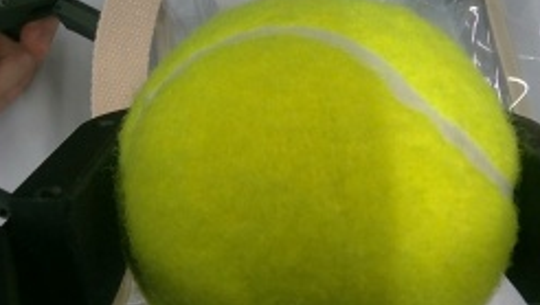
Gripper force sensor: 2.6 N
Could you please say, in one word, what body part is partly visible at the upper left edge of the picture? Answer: Hand
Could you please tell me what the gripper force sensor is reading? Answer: It reads 2.6 N.
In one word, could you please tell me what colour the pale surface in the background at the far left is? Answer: Grey
Tell me the distance between the camera and pixel (x=268, y=224). (Unit: cm) Round it. Answer: 7 cm.
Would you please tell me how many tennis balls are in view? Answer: There is one tennis ball in view.
what depth is the yellow tennis ball seen at (x=315, y=187) at
(Unit: cm) Round it. Answer: 7 cm.
